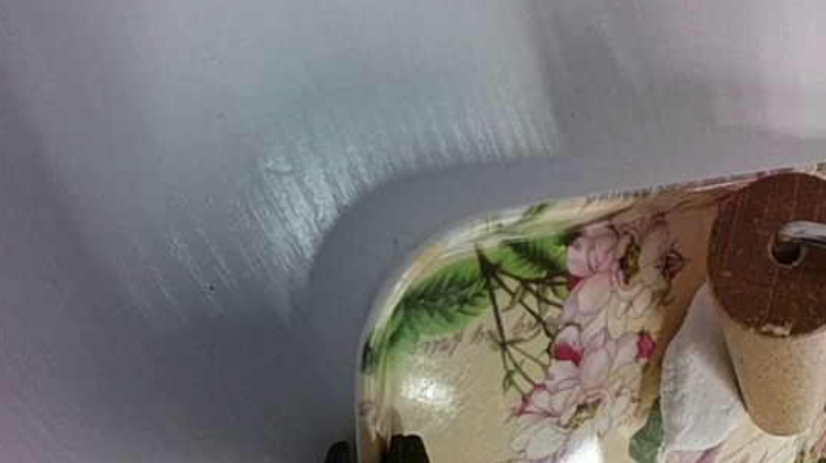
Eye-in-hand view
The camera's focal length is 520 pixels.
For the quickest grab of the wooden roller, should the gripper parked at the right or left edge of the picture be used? Right.
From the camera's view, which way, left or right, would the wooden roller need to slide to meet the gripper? Left.
